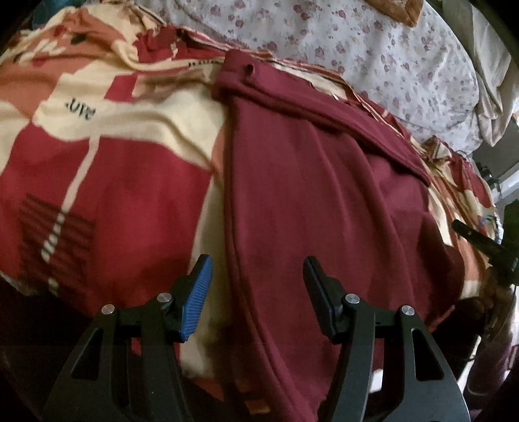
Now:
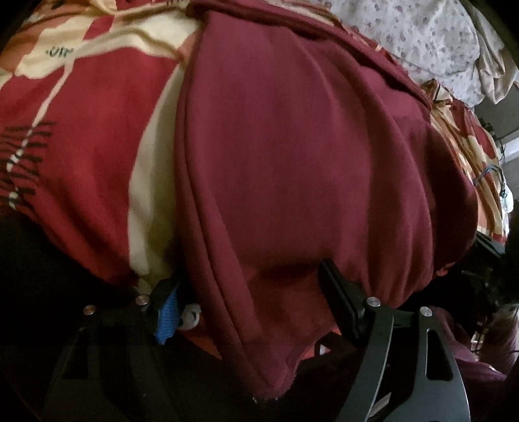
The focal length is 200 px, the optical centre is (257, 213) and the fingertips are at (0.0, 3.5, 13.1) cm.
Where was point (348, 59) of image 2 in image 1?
[360, 157]
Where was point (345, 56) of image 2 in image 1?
[358, 154]
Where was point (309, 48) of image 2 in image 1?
[327, 148]
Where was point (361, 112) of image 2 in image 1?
[368, 222]
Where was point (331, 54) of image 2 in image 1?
[345, 155]
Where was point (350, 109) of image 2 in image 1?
[358, 221]
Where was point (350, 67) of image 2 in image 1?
[361, 167]
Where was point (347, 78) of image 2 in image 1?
[358, 185]
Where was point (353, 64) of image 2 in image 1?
[364, 162]
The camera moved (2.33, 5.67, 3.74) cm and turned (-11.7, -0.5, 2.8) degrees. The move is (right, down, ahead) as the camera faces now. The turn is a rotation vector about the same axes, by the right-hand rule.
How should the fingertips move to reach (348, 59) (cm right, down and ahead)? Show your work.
Match in image 1: (360, 157)
Lens distortion: too large to triangulate
Depth ≈ 13.8 cm
Right of the camera ≈ 8.9 cm
Down from the camera ≈ -15.1 cm
From the fingertips = (right, down, depth) - fingertips = (8.9, -15.1, 13.8) - (0.0, 3.5, 13.1) = (8.9, -18.6, 0.7) cm
Between the fingers? no
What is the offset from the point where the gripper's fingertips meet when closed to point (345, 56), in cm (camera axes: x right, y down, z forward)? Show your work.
Match in image 1: (358, 154)
Lens distortion: too large to triangulate
Depth ≈ 13.9 cm
Right of the camera ≈ 8.8 cm
Down from the camera ≈ -15.5 cm
From the fingertips = (right, down, depth) - fingertips = (8.8, -15.5, 13.9) - (0.0, 3.5, 13.1) = (8.8, -19.0, 0.8) cm
Between the fingers? no
